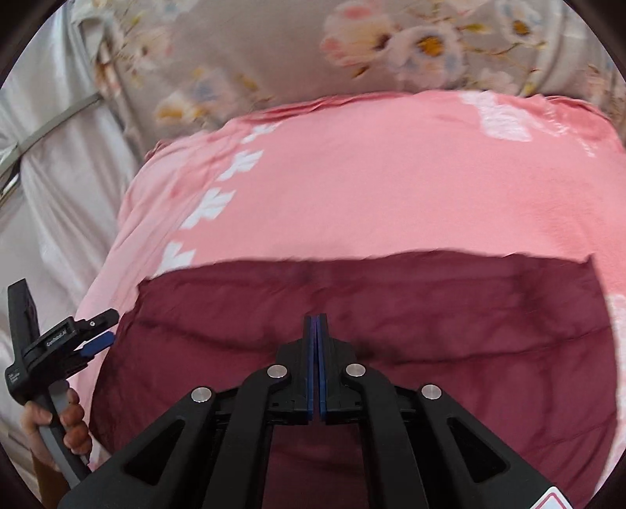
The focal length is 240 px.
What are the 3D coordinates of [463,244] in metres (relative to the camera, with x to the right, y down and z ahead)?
(0.138, -0.017, 0.195)

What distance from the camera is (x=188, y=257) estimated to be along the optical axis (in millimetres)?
323

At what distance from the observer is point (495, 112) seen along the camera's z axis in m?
0.338

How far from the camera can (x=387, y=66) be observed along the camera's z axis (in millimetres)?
415

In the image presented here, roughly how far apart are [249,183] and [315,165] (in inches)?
5.17

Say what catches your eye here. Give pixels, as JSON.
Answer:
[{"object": "maroon garment", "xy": [372, 313]}]

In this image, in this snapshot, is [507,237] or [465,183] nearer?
[507,237]

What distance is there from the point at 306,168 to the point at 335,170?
0.060 m

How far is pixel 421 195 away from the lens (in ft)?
0.835

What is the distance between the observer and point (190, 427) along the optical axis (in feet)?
0.158

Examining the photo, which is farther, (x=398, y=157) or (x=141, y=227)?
(x=141, y=227)

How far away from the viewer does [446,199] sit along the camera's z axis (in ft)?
0.780

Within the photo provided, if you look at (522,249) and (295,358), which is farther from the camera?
(522,249)

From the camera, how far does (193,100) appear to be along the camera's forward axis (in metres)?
0.532

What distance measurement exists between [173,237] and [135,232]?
19.7 cm

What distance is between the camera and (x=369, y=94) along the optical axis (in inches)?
19.77

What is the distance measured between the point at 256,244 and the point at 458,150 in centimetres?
32.5

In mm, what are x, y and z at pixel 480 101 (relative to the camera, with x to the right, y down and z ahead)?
(393, -381, 376)
